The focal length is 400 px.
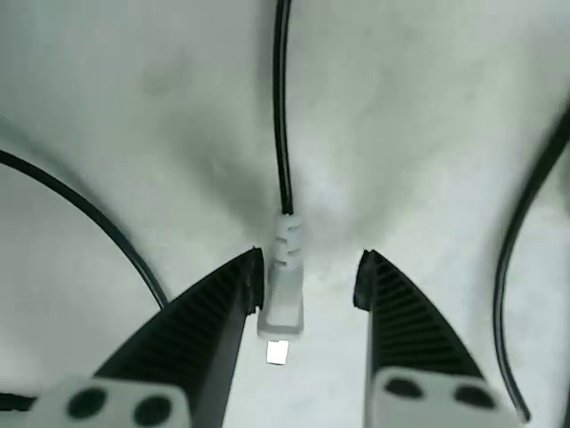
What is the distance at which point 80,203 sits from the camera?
12.2 centimetres

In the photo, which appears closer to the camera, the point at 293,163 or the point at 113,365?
the point at 113,365

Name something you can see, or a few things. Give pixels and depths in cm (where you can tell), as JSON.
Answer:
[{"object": "small white two-prong plug", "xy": [279, 298], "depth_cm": 12.3}, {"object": "black cable", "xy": [282, 108]}]

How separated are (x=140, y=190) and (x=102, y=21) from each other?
0.152 feet

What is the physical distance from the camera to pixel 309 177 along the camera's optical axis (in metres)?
0.117

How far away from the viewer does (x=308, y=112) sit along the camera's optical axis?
0.107 metres

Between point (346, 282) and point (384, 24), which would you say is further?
point (346, 282)

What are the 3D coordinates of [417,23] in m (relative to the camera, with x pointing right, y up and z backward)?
(0.029, 0.045, -0.095)

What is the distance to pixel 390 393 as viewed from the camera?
0.242ft

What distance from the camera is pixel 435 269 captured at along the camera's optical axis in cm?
13.1

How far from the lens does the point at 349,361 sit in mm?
155

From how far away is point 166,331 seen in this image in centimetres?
9.4

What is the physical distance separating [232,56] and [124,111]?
0.034 metres

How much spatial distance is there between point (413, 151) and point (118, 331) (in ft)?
0.410

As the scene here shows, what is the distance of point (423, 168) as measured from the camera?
0.372 ft

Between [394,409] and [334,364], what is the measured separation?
0.089 metres

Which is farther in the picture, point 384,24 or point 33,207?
point 33,207

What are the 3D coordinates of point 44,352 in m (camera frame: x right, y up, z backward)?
(-0.101, -0.056, -0.163)
